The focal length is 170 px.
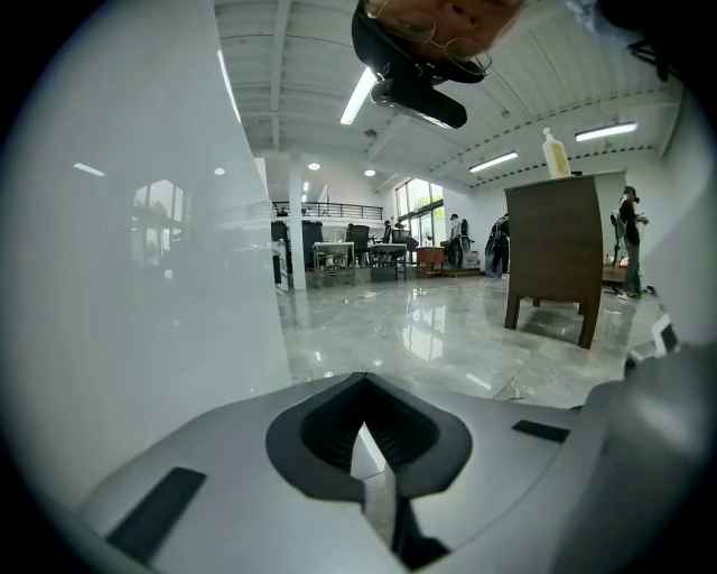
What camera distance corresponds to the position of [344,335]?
871mm

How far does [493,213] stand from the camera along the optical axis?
13.109 ft

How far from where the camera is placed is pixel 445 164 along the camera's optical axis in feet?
11.070

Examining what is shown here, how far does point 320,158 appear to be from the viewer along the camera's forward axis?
9.756 ft

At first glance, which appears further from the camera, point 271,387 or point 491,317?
point 491,317

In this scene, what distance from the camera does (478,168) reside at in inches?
112.02

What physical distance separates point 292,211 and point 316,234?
0.667 meters

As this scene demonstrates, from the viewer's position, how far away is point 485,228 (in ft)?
14.101

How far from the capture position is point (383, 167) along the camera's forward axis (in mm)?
3378

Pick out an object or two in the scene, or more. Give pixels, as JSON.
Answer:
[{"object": "wooden cabinet", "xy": [555, 252]}, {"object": "tub wall", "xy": [133, 290]}]

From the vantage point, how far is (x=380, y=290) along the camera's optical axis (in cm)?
229.4

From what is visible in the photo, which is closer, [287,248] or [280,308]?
[280,308]

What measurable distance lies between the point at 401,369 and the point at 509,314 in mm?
755

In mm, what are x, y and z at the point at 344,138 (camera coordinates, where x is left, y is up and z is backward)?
(304, 2924, -2669)

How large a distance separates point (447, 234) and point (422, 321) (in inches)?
221.14

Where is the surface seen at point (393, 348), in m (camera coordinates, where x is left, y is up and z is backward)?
(-0.149, -0.268, -0.712)

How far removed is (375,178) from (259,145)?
456.7 cm

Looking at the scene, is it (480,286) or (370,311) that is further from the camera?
(480,286)
